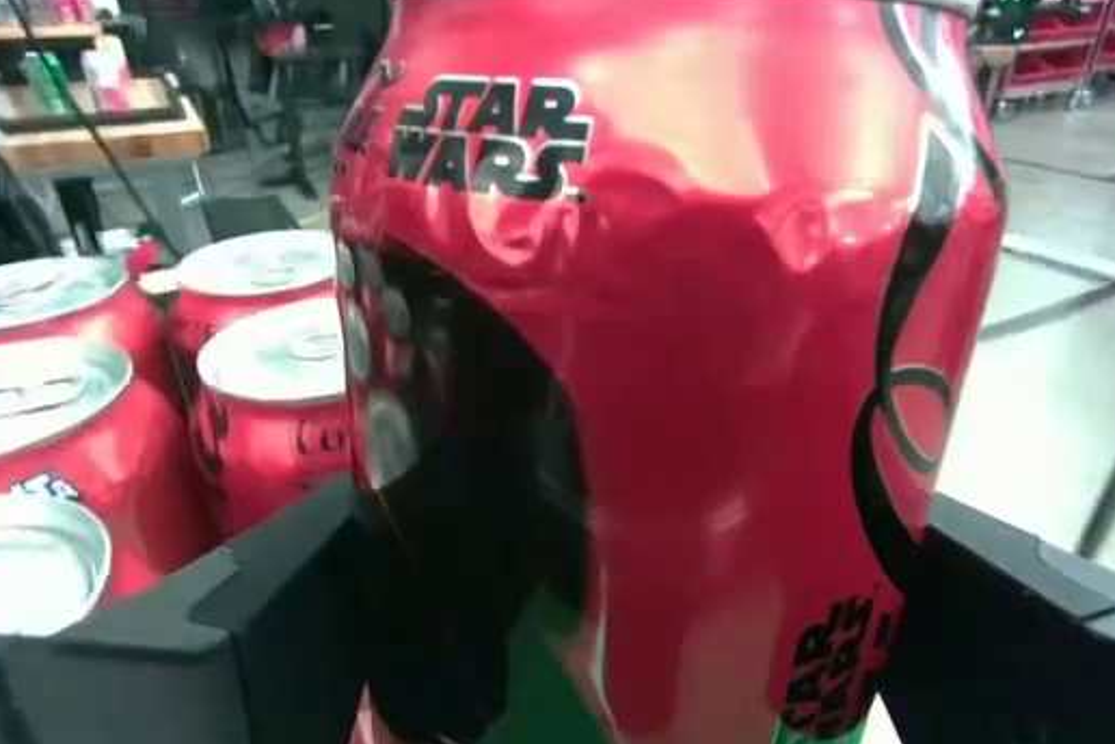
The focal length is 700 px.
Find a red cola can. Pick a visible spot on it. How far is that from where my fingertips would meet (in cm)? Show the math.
Where the fingertips would meet: at (626, 493), depth ≈ 10.9 cm
Red cola can: at (670, 189), depth ≈ 5.3 cm
Forward = object depth − fingertip depth = 5.3 − 10.9 = -5.6 cm
Right of the fingertips ≈ -0.2 cm
Down from the fingertips ≈ -3.2 cm
Straight-line distance = √(forward² + right² + down²) = √((-5.6)² + (-0.2)² + (-3.2)²) = 6.5 cm
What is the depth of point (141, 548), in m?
0.143
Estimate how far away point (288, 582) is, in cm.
6.7
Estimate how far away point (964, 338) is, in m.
0.066
